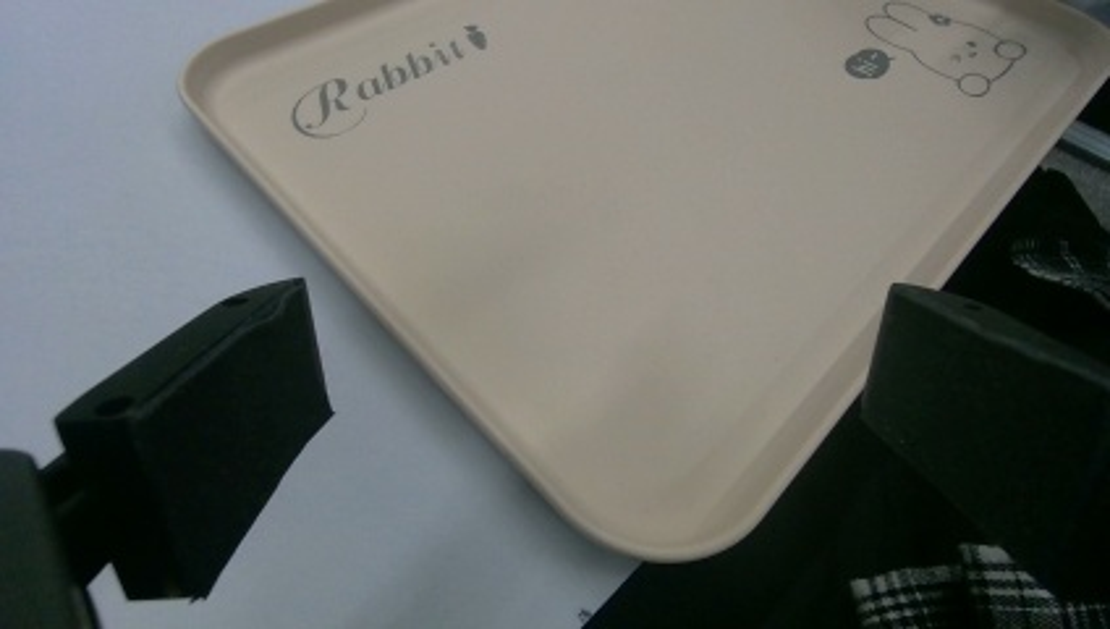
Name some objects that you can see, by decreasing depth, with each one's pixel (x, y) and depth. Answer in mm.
beige plastic tray: [653, 250], 204 mm
black plaid cloth: [985, 588], 144 mm

